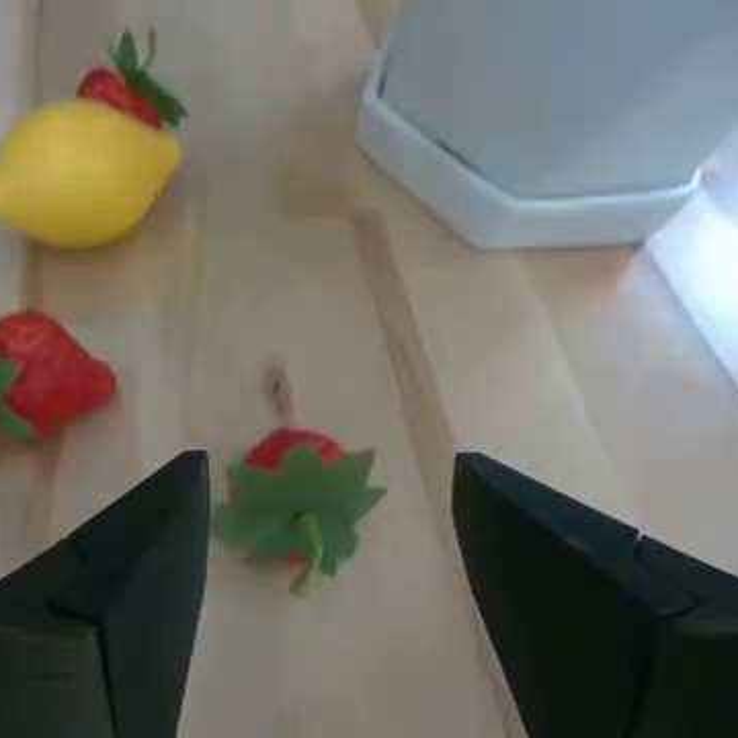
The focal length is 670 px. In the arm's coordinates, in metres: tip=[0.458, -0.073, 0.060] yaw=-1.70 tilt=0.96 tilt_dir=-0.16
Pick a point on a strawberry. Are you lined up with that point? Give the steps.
Strawberry: pixel (298, 493)
Going straight down, the gripper lands at: (317, 583)
Error right in the picture ≈ -0.006 m
Error up in the picture ≈ 0.015 m
Picture right, in the arm's axes = (cos(yaw), sin(yaw)) = (cos(-1.70), sin(-1.70)) = (-0.129, -0.992)
Picture up, in the arm's axes = (-sin(yaw), cos(yaw)) = (0.992, -0.129)
Move = error right × picture right + error up × picture up = -0.006 × (-0.129, -0.992) + 0.015 × (0.992, -0.129) = (0.016, 0.004) m
Target = tip + move = (0.458, -0.073) + (0.016, 0.004) = (0.474, -0.069) m
Length of the move = √(0.016² + 0.004²) = 0.016 m
Lined up (within 0.02 m)? 0.016 < 0.02, so yes
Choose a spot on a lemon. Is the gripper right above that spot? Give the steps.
Lemon: pixel (78, 175)
Going straight down, the gripper lands at: (317, 583)
Error right in the picture ≈ -0.070 m
Error up in the picture ≈ 0.109 m
Picture right, in the arm's axes = (cos(yaw), sin(yaw)) = (cos(-1.70), sin(-1.70)) = (-0.129, -0.992)
Picture up, in the arm's axes = (-sin(yaw), cos(yaw)) = (0.992, -0.129)
Move = error right × picture right + error up × picture up = -0.070 × (-0.129, -0.992) + 0.109 × (0.992, -0.129) = (0.117, 0.055) m
Target = tip + move = (0.458, -0.073) + (0.117, 0.055) = (0.575, -0.018) m
Length of the move = √(0.117² + 0.055²) = 0.129 m
Lined up (within 0.02 m)? 0.129 ≥ 0.02, so no
